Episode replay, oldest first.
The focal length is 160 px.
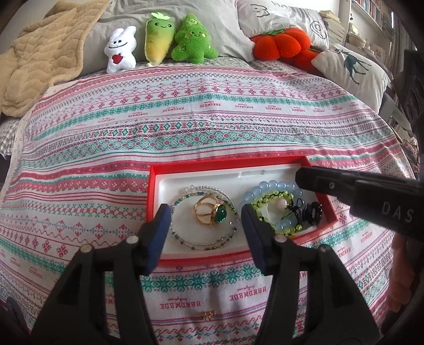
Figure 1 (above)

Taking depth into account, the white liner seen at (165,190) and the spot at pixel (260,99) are 29.2 cm apart.
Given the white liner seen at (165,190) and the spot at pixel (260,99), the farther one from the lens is the spot at pixel (260,99).
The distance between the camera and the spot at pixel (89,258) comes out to 5.4 cm.
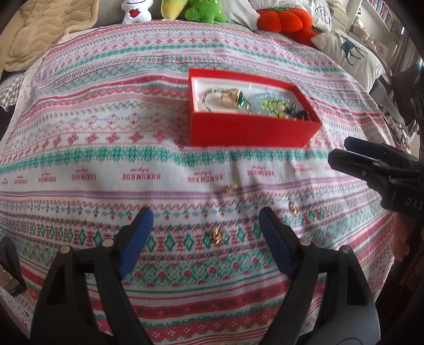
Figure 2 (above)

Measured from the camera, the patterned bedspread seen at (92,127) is 16.4 cm away.
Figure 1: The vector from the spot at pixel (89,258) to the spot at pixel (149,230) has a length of 3.9 cm.
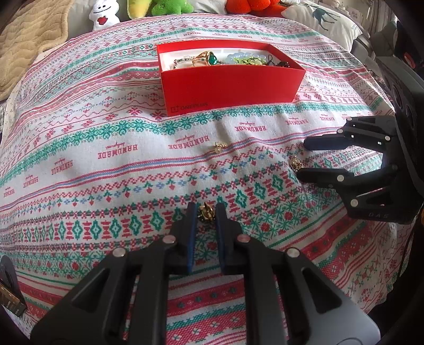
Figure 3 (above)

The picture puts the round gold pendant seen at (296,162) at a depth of 15.0 cm.
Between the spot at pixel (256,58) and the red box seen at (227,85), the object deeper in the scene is the spot at pixel (256,58).
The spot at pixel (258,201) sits 12.7 cm from the camera.
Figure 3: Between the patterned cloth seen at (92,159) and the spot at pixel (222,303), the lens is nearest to the spot at pixel (222,303).
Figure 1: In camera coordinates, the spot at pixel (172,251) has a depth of 12.0 cm.
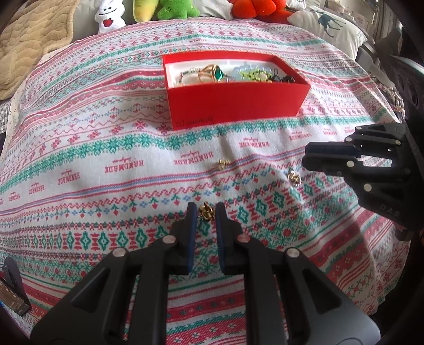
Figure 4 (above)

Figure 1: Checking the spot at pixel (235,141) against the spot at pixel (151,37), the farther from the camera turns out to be the spot at pixel (151,37).
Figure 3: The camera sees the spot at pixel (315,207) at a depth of 11.2 cm.
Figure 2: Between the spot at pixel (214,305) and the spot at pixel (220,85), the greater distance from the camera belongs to the spot at pixel (220,85).
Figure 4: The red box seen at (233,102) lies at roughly 16.0 cm from the camera.
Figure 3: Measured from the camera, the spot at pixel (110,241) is 10.0 cm away.
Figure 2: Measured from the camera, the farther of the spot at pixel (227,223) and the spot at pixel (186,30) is the spot at pixel (186,30).
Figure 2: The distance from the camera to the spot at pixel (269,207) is 10.7 cm.
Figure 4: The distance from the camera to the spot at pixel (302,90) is 16.1 cm.
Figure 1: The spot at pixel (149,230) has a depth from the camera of 8.3 cm.
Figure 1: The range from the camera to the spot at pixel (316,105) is 33.1 cm.
